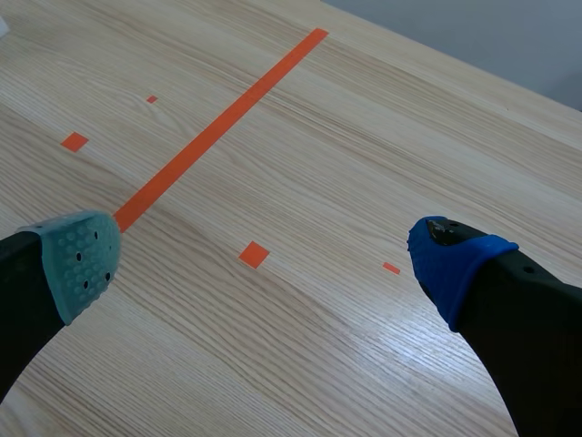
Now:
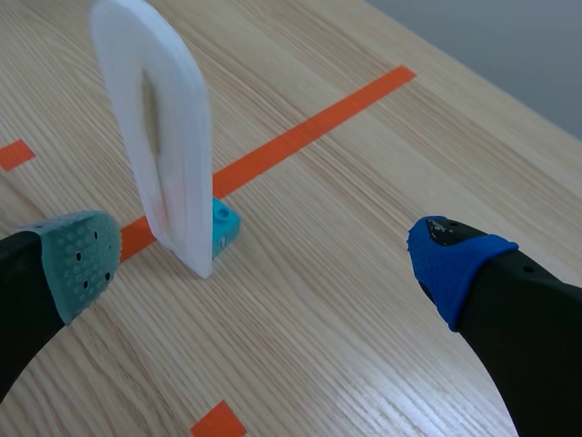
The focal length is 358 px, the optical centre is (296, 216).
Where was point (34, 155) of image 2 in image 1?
[87, 139]
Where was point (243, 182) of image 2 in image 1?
[228, 127]
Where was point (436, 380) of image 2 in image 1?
[371, 209]
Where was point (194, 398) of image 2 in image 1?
[236, 244]
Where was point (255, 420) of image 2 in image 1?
[273, 247]
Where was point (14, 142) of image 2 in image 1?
[71, 134]
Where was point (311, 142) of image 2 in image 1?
[265, 94]
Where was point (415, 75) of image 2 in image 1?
[327, 33]
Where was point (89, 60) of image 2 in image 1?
[95, 71]
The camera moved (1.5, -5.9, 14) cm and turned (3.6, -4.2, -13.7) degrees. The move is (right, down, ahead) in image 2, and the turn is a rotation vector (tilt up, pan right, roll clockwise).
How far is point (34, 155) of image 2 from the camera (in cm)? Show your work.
Match in image 1: (87, 139)
Lens distortion: small
Corrected for the turn = (87, 139) rotated by (-3.6, 4.2, 13.7) degrees = (143, 123)
Disparity in x = 143 - 34 = 109 px
Pixels from centre = 143 - 296 = -153 px
Depth = (focal length * move right - pixels from centre * move ahead) / disparity = (358 * 1.5 - (-153) * 14) / 109 = (537 - (-2142)) / 109 = 2679 / 109 = 24.6 cm
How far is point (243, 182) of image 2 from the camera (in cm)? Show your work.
Match in image 1: (228, 127)
Lens distortion: small
Corrected for the turn = (228, 127) rotated by (-3.6, 4.2, 13.7) degrees = (275, 141)
Disparity in y = 141 - 182 = -41 px
Pixels from centre = 141 - 216 = -75 px
Depth = (focal length * move down - pixels from centre * move ahead) / disparity = (358 * (-5.9) - (-75) * 14) / (-41) = (-2112.2 - (-1050)) / (-41) = -1062.2 / (-41) = 25.9 cm
